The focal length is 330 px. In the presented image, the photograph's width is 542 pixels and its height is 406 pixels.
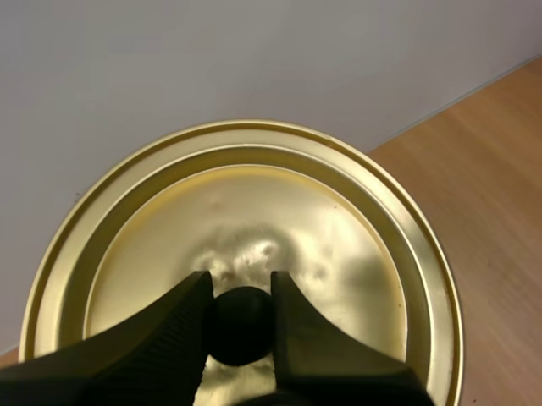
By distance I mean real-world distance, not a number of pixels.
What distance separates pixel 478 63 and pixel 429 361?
39.9cm

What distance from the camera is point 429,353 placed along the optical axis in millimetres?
123

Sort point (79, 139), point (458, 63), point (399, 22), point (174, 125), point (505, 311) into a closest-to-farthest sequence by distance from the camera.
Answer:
point (79, 139), point (174, 125), point (399, 22), point (505, 311), point (458, 63)

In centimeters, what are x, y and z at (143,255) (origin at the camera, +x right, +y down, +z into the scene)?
(-5.9, 2.3, 14.4)

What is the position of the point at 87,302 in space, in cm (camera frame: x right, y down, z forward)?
(-8.0, 4.2, 13.8)

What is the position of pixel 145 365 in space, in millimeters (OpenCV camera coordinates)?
(-27, 34, 68)

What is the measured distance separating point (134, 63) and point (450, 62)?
33.0 centimetres

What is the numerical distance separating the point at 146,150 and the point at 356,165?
91 millimetres

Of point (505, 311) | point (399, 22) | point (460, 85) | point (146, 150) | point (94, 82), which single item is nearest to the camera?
point (146, 150)

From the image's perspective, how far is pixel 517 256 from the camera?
337 mm

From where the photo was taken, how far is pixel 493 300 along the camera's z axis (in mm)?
323

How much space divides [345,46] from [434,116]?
225mm

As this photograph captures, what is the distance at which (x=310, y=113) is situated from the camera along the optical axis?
0.305 metres

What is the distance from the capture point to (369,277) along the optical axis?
5.49 inches

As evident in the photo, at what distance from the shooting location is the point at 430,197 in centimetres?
37.7

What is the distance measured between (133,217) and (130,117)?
9.0 cm

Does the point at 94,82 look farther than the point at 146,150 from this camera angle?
Yes

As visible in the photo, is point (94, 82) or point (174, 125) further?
point (174, 125)

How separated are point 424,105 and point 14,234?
1.426 feet

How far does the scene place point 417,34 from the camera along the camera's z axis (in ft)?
0.956

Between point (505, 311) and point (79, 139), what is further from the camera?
point (505, 311)

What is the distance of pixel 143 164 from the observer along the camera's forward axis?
5.64 inches

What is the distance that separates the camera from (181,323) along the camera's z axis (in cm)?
9.2
